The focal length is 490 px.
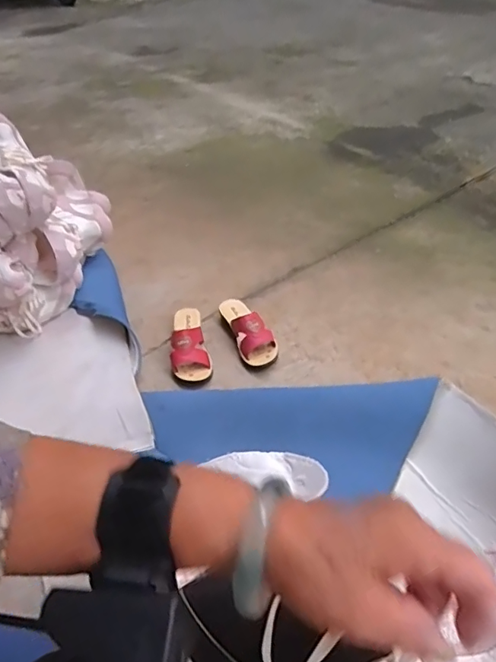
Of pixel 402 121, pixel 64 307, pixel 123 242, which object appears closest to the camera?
pixel 64 307

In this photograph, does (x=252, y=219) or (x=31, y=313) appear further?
(x=252, y=219)

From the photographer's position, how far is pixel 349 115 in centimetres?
206.6

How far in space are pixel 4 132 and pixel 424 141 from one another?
1489mm

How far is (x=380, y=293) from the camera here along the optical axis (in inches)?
49.23

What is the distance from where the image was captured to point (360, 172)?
1.769 m

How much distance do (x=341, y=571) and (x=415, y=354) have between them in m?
0.960

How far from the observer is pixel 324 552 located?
218 millimetres

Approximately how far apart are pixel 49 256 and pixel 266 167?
2.912ft

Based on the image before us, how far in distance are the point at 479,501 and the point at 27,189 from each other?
3.371ft

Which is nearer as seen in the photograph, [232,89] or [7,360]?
[7,360]

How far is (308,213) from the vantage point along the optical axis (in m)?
1.540

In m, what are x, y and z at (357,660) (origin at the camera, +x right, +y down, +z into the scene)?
(0.069, 0.207, 0.307)

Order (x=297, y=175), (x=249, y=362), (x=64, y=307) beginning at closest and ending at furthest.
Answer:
(x=249, y=362) → (x=64, y=307) → (x=297, y=175)

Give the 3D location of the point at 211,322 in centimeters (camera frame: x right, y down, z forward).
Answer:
(-9.1, -2.2, 120.8)

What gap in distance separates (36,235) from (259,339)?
0.575 meters

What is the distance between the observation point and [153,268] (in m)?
1.361

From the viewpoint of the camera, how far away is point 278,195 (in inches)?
64.12

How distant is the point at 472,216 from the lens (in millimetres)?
1474

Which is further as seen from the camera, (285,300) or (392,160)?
(392,160)

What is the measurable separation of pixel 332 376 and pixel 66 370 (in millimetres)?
577

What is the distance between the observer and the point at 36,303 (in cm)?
115.9

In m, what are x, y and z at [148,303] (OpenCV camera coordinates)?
(-0.257, -0.070, 1.263)
